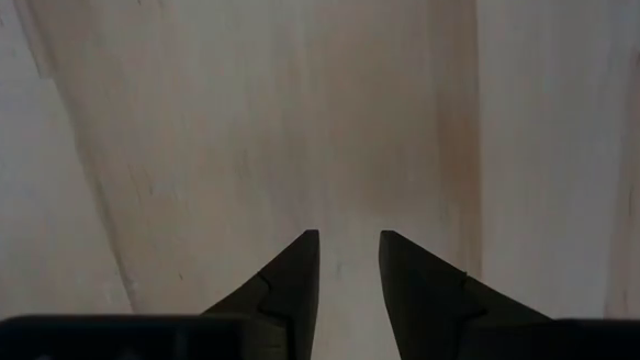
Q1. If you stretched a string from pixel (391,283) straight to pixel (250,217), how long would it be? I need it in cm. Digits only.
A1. 5.7

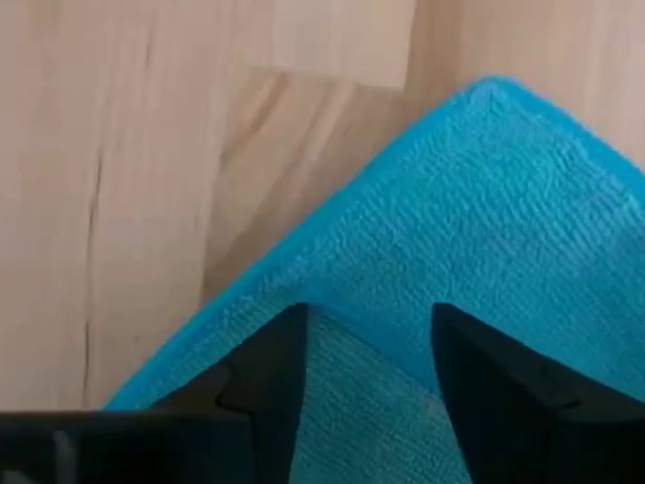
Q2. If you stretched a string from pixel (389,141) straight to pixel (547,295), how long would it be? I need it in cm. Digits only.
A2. 5.7

